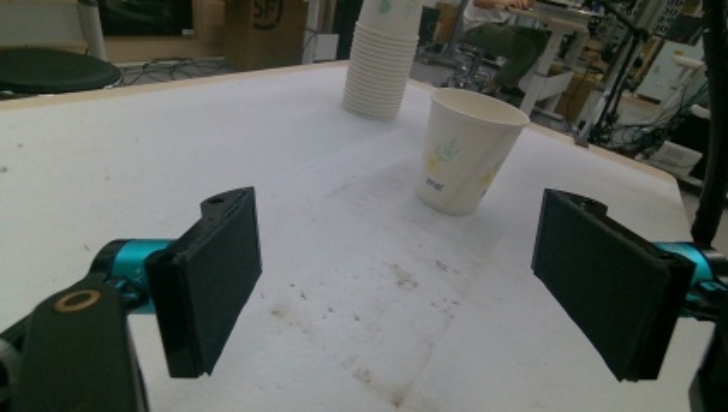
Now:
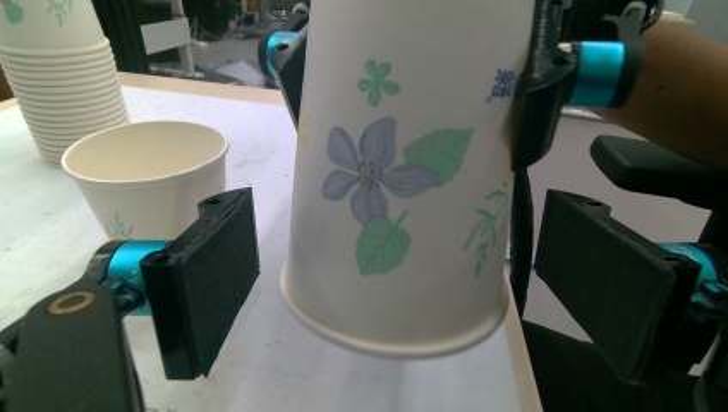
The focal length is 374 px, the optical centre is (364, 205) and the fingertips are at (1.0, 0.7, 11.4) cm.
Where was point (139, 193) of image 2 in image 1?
[479, 128]
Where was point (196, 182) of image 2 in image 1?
[508, 134]
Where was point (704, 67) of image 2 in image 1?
out of view
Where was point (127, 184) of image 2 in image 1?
[477, 120]
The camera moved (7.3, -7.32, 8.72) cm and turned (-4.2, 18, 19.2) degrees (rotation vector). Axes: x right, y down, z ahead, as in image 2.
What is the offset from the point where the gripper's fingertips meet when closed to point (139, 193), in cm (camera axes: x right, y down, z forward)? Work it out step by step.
Match in image 1: (479, 128)
Lens distortion: small
Without the rotation = (479, 128) rotated by (4.2, -18, -19.2) degrees = (326, 88)
Parallax in x = 326 - 139 = 187 px
Pixels from centre = 326 - 364 = -38 px
Depth = (focal length * move right - pixels from centre * move ahead) / parallax = (374 * 7.3 - (-38) * 8.72) / 187 = (2730.2 - (-331.36)) / 187 = 3061.56 / 187 = 16.4 cm
Right of the camera = (x - centre x) * depth / focal length = (139 - 364) * 16.4 / 374 = -9.9 cm
Down from the camera = (y - centre y) * depth / focal length = (193 - 205) * 16.4 / 374 = -0.5 cm
Offset = (right, down, depth) - fingertips = (-9.9, -0.5, 16.4) - (1.0, 0.7, 11.4) = (-10.9, -1.2, 5.0) cm
Between the fingers? no
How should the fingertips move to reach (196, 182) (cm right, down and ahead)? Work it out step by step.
Match in image 1: (508, 134)
Lens distortion: small
Without the rotation = (508, 134) rotated by (4.2, -18, -19.2) degrees = (354, 87)
Parallax in x = 354 - 196 = 158 px
Pixels from centre = 354 - 364 = -10 px
Depth = (focal length * move right - pixels from centre * move ahead) / parallax = (374 * 7.3 - (-10) * 8.72) / 158 = (2730.2 - (-87.2)) / 158 = 2817.4 / 158 = 17.8 cm
Right of the camera = (x - centre x) * depth / focal length = (196 - 364) * 17.8 / 374 = -8.0 cm
Down from the camera = (y - centre y) * depth / focal length = (182 - 205) * 17.8 / 374 = -1.1 cm
Offset = (right, down, depth) - fingertips = (-8.0, -1.1, 17.8) - (1.0, 0.7, 11.4) = (-9.0, -1.8, 6.4) cm
Between the fingers? no
